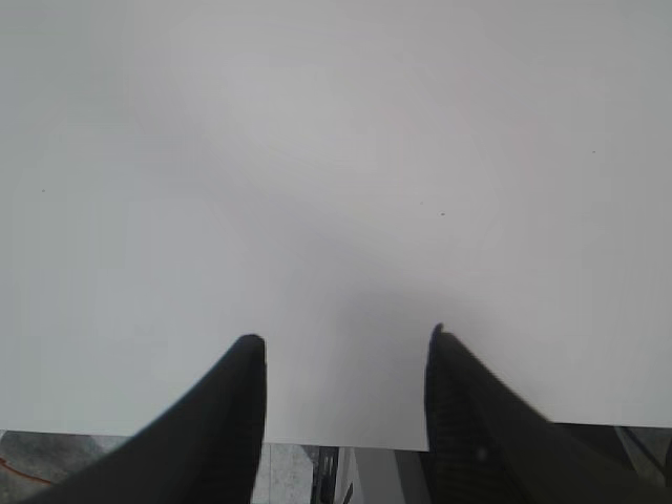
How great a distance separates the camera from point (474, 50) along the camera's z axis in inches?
12.33

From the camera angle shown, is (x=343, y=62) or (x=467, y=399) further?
(x=343, y=62)

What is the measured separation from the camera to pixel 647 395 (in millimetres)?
340

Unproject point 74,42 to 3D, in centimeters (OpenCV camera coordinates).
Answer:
(-15.7, -11.5, 31.2)

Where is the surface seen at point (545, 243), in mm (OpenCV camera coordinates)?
(131, 6, 327)

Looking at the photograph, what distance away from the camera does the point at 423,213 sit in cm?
32.4

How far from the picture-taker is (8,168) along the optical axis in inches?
12.62

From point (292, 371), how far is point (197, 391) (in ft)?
0.829

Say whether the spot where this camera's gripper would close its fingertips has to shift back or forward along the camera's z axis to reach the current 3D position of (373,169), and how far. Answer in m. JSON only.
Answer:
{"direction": "forward", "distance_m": 0.201}

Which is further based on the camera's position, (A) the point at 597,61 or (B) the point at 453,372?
(A) the point at 597,61

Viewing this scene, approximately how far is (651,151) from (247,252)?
25.8cm

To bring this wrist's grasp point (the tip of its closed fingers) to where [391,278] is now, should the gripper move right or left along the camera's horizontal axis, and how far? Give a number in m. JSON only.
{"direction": "right", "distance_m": 0.033}

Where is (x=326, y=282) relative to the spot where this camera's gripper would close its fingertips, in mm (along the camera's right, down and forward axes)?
(-9, -1, 209)

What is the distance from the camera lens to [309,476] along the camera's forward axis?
1360mm

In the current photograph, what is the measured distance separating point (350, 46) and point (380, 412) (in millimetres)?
232

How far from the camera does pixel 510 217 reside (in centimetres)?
32.5

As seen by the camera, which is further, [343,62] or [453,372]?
[343,62]

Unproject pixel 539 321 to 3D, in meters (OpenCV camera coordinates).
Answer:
(0.130, 0.056, 0.333)

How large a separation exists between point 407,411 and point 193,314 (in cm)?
15.3

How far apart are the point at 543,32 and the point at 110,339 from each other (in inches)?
12.96

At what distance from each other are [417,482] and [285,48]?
0.698m

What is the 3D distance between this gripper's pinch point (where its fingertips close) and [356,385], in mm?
228

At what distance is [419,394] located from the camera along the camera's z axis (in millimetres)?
339

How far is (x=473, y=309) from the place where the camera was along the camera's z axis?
33.2 centimetres

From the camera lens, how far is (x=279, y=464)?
136.1 centimetres
